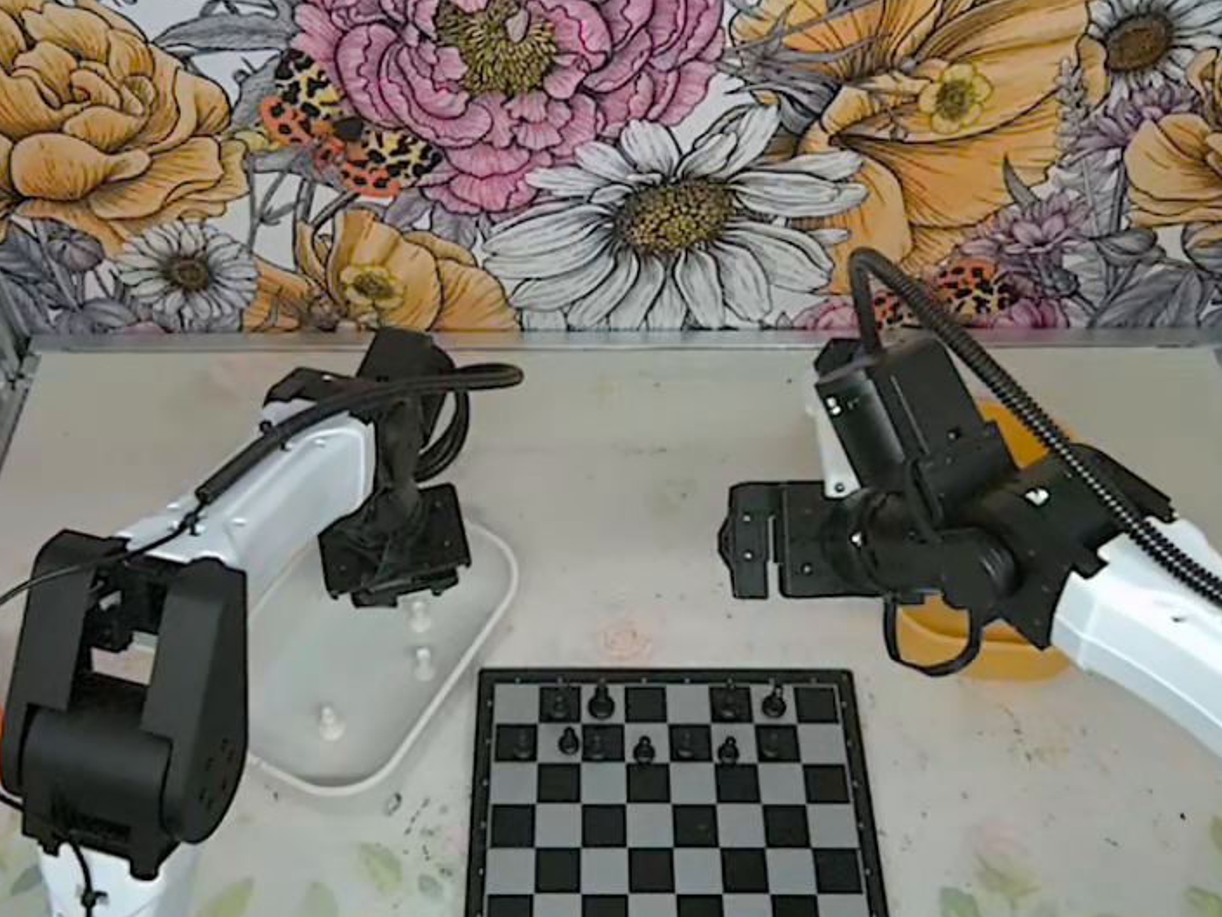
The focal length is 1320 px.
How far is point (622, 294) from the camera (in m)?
1.261
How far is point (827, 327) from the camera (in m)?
1.294
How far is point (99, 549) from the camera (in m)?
0.584
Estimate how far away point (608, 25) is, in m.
1.041
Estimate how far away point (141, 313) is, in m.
1.269
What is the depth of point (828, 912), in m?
0.881
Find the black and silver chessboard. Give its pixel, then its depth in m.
(703, 888), 0.888 m
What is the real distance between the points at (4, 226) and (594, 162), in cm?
53.7
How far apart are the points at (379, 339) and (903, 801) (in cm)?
49.3
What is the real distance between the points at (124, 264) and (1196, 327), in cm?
103.6
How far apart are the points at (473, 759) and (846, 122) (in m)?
0.606
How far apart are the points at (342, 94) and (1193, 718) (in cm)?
81.9
